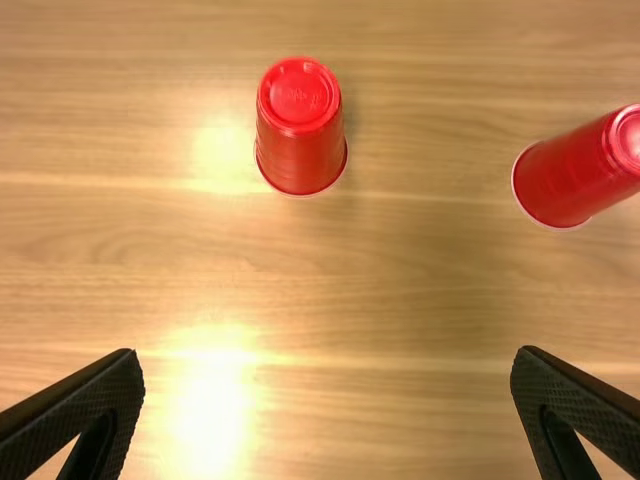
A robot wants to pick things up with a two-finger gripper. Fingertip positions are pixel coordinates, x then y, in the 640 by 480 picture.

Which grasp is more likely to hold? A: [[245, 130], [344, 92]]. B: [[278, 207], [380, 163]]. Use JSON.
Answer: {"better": "A", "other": "misses"}

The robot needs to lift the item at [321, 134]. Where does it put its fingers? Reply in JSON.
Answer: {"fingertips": [[247, 126], [353, 125]]}

